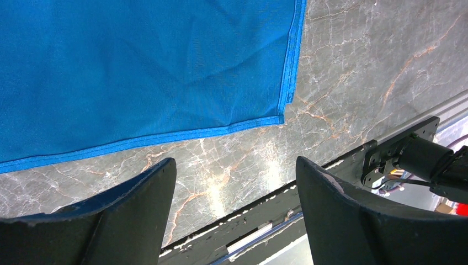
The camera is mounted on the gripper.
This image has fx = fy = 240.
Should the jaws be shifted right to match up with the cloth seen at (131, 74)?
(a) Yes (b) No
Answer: (b) No
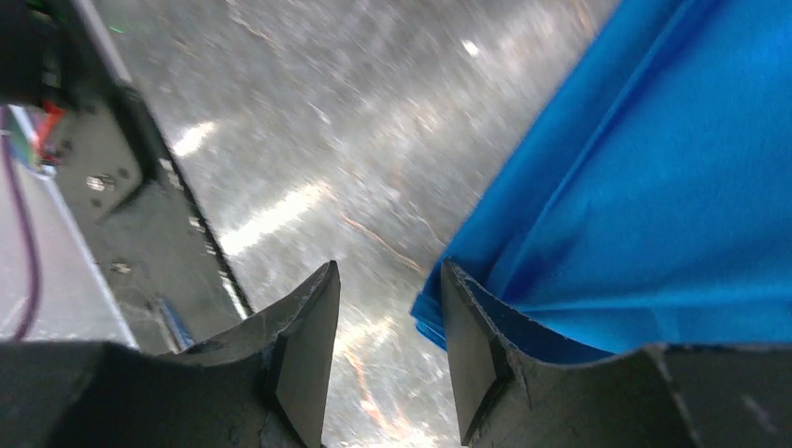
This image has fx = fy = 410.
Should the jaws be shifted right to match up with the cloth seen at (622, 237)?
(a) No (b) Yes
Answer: (b) Yes
